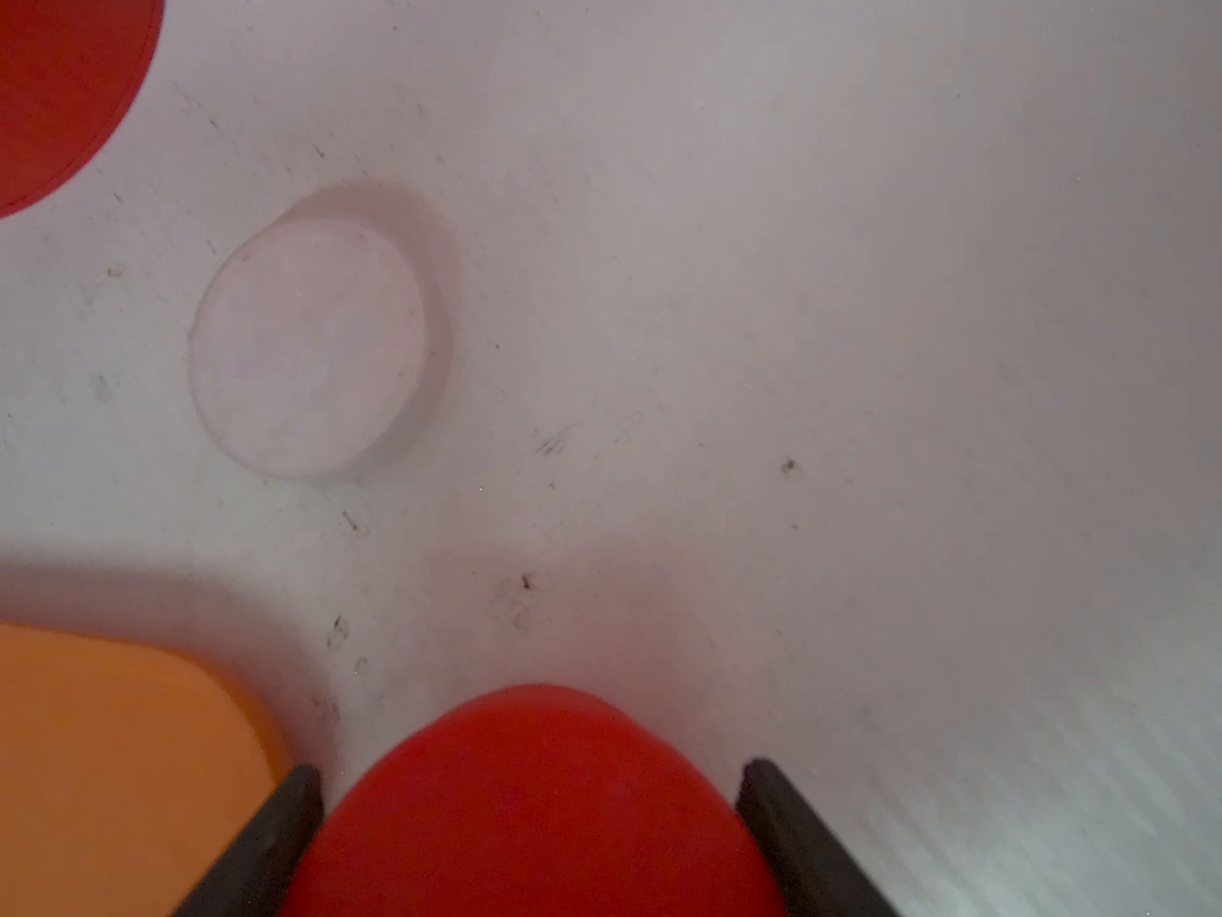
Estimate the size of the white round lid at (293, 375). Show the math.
Real span: about 5.5 cm
Opposite edges: (230, 456), (400, 240)
Apparent span = sqrt((400 - 230)^2 + (456 - 240)^2) = 275 px
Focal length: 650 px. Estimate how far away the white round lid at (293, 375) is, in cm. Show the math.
Depth = focal length * real span / apparent span = 650 * 5.5 / 275 = 13.0 cm
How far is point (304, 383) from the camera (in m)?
0.14
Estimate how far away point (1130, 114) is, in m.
0.13
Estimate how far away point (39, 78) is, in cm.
15.5
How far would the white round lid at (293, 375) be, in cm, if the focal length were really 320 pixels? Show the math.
Depth = focal length * real span / apparent span = 320 * 5.5 / 275 = 6.4 cm
